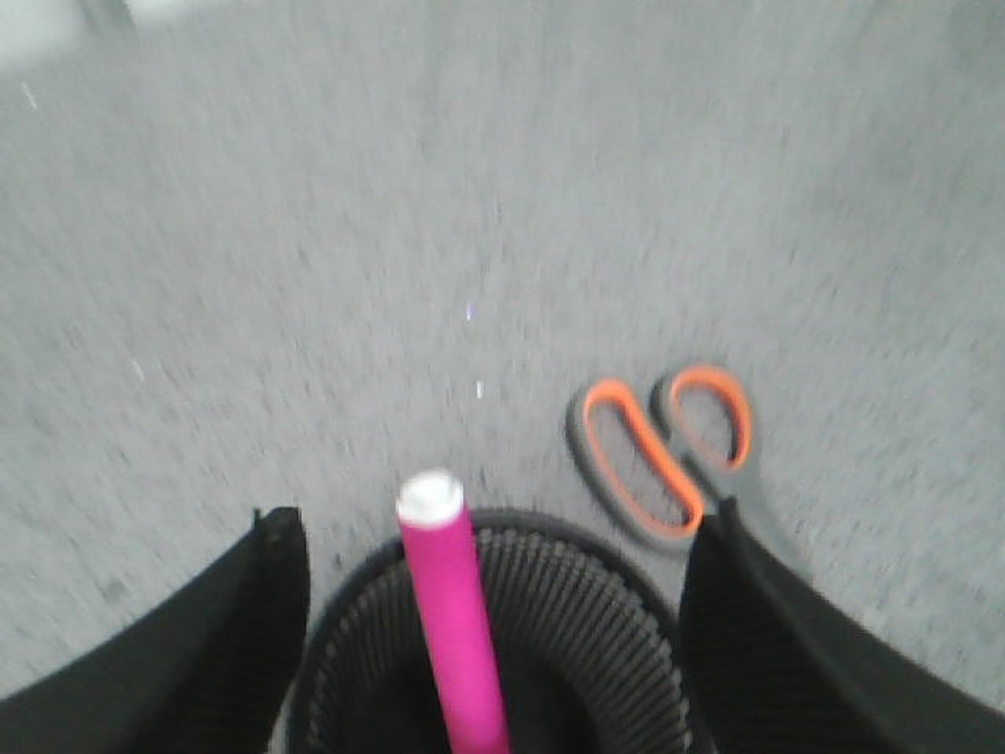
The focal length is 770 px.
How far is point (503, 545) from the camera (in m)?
0.188
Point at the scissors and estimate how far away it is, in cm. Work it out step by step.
Location: (702, 478)
Opposite edges: (611, 512), (755, 461)
Apparent size = √((755 − 611)² + (512 − 461)²) = 153 px
Real size ≈ 6.1 cm
Depth = focal length × real size / apparent size = 770 × 6.1 / 153 = 30.7 cm
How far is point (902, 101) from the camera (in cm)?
46.4
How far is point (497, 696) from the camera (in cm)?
15.9
